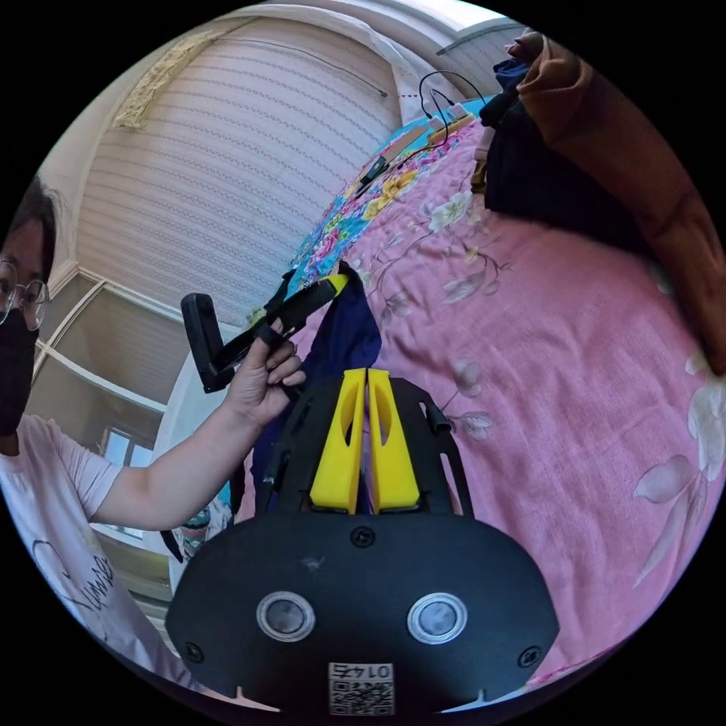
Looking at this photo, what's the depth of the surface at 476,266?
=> Along the camera's viewing axis, the surface at 476,266 is 8.3 in out.
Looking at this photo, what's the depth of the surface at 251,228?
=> Along the camera's viewing axis, the surface at 251,228 is 51.8 in out.
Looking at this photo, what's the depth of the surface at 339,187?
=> Along the camera's viewing axis, the surface at 339,187 is 48.4 in out.
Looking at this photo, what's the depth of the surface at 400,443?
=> Along the camera's viewing axis, the surface at 400,443 is 3.0 in out.
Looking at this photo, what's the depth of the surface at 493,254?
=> Along the camera's viewing axis, the surface at 493,254 is 7.7 in out.
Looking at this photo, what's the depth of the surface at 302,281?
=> Along the camera's viewing axis, the surface at 302,281 is 36.7 in out.
